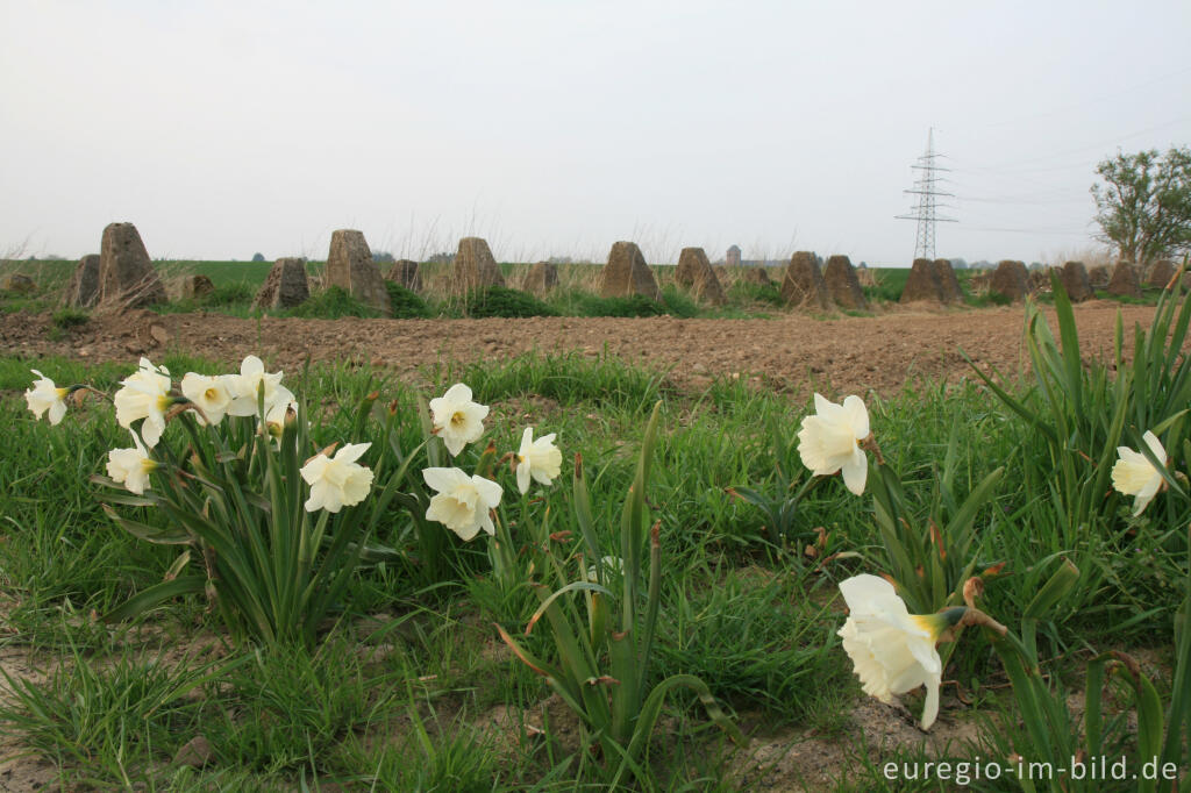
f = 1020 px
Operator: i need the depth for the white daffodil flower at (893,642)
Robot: Its depth is about 22.3 in.
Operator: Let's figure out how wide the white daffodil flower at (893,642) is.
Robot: Probably around 3.5 in.
